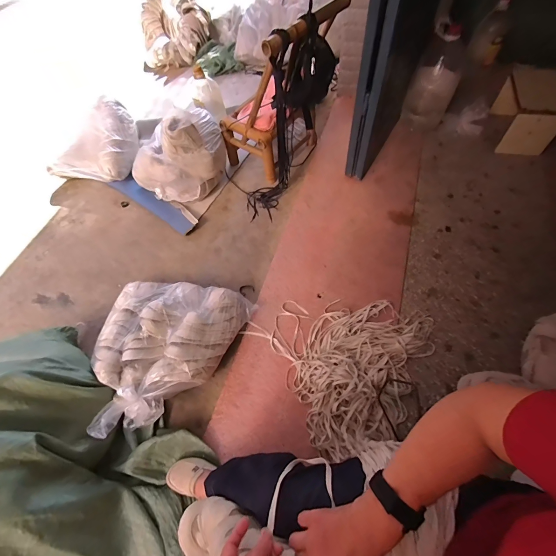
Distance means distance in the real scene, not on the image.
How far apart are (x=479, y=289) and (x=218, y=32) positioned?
2.57m

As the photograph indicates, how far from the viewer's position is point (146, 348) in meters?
0.88

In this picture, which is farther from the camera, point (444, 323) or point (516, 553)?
point (444, 323)

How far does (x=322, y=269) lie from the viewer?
1.14m

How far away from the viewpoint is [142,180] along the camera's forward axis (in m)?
1.33

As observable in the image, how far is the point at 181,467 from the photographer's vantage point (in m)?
0.80

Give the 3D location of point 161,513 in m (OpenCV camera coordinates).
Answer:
(-0.311, 0.628, 0.775)

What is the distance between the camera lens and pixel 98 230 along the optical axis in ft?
4.62

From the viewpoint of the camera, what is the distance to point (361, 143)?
121.0cm

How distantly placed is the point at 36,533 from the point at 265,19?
266.6cm

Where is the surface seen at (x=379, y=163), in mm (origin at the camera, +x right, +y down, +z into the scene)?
(494, -560, 1417)

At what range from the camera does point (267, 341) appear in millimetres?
1003

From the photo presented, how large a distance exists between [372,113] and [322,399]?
3.347ft

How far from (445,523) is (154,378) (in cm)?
71.8

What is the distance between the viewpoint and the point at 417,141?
1.50 m

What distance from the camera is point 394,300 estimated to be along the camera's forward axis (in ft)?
3.46

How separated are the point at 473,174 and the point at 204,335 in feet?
4.72

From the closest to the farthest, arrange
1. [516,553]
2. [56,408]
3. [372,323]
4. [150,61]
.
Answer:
[516,553], [56,408], [372,323], [150,61]

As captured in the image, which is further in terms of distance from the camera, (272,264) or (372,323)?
(272,264)

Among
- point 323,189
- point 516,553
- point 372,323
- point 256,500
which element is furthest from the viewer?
point 323,189

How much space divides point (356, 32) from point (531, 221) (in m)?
1.22

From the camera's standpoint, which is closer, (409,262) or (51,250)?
(409,262)

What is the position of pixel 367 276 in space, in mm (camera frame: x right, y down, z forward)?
(344, -6, 1115)
